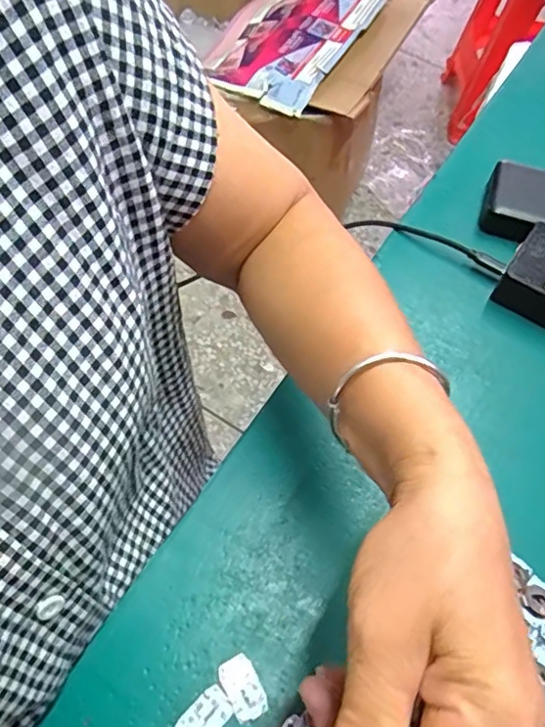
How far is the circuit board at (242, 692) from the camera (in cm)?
30.5
